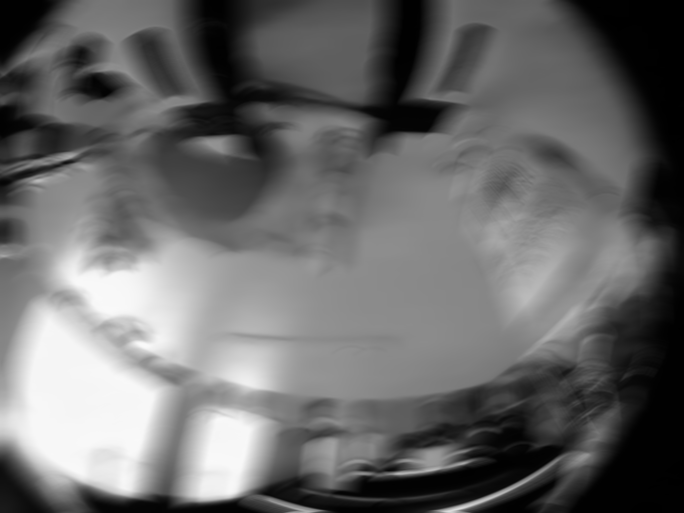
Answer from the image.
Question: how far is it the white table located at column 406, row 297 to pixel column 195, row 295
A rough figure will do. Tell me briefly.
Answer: roughly 27 centimeters

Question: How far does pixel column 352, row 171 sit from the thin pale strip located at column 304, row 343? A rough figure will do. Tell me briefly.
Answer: I'd say 29 centimeters.

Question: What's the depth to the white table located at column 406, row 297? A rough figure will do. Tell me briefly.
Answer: About 22 centimeters from the camera.

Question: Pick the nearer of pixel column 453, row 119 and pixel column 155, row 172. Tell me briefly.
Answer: Pixel column 453, row 119 sits closer.

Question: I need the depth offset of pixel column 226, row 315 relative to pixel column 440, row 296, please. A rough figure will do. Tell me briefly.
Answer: Looks like 9 centimeters.

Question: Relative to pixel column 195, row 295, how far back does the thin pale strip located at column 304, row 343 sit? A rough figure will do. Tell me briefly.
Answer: It's 5 centimeters farther away.

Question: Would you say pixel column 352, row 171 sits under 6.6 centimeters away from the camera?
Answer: No

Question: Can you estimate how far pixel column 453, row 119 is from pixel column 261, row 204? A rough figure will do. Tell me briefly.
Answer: Close to 14 centimeters.

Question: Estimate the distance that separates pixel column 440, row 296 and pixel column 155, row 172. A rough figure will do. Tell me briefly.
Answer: About 29 centimeters.

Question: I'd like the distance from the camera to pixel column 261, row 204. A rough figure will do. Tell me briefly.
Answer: Somewhere near 15 centimeters.

